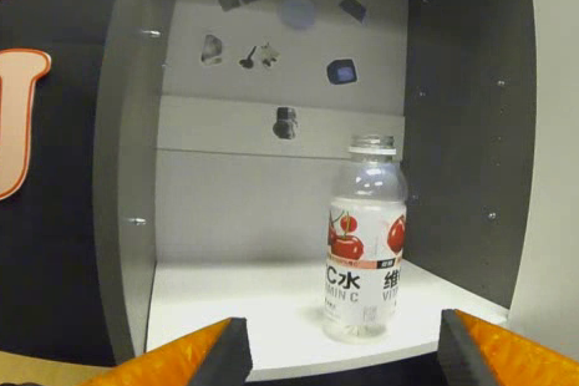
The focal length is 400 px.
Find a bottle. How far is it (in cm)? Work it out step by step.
Position in the image: (366, 230)
Opposite edges: (327, 236), (404, 241)
Span in the image = sqrt((404 - 327)**2 + (241 - 236)**2) = 77 px
Real span ~ 6.3 cm
Depth = focal length * real span / span in the image = 400 * 6.3 / 77 = 32.7 cm
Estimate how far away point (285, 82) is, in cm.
54.1
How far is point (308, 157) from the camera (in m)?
0.548
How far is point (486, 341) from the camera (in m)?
0.113
